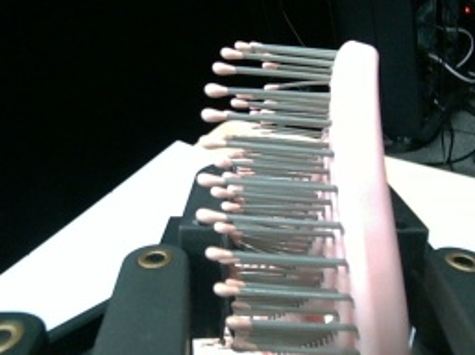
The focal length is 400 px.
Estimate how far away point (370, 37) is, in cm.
123.6
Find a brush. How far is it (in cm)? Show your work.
Location: (287, 211)
Endpoints: (202, 223), (390, 208)
Size in the image = √((390 − 202)² + (223 − 208)²) = 189 px
True size ≈ 3.4 cm
Distance from the camera = focal length × true size ÷ size in the image = 400 × 3.4 ÷ 189 = 7.2 cm
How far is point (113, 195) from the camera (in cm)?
52.6
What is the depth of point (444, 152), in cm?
140.1
